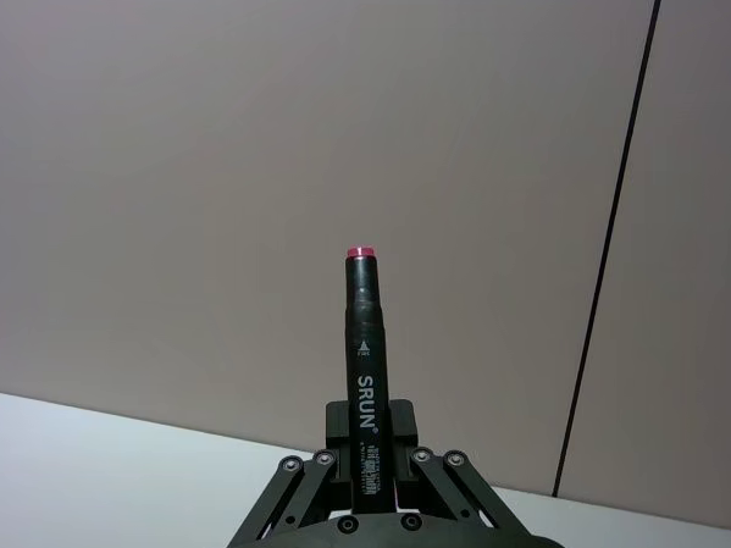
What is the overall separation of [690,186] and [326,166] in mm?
287

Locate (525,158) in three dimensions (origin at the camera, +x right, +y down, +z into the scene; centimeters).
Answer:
(12.7, -9.3, 38.4)

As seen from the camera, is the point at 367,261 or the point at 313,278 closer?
the point at 367,261

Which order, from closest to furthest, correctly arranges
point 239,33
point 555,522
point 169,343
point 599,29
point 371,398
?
1. point 371,398
2. point 599,29
3. point 239,33
4. point 555,522
5. point 169,343

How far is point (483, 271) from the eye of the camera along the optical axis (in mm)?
417

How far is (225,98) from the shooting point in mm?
421

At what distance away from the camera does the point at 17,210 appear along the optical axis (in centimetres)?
50.1

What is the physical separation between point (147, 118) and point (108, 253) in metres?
0.15

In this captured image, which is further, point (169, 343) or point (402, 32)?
point (169, 343)

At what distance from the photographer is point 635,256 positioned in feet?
1.27

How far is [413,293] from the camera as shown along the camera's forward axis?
43.6 cm

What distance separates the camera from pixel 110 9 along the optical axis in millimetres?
419

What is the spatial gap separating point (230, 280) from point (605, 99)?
0.36m

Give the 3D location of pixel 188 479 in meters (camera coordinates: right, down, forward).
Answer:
(-0.172, 0.200, 0.462)

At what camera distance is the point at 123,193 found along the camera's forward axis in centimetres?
46.9

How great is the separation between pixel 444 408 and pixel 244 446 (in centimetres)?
21.8

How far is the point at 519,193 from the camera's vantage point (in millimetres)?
393

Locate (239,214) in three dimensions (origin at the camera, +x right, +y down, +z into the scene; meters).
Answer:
(-0.118, -0.056, 0.450)

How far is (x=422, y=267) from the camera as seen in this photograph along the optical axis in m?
0.43

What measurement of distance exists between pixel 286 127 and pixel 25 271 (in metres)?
0.35

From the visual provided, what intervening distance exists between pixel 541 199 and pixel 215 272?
0.31 metres

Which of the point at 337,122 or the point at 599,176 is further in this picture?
the point at 337,122

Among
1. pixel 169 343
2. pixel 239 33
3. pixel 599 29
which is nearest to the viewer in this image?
pixel 599 29
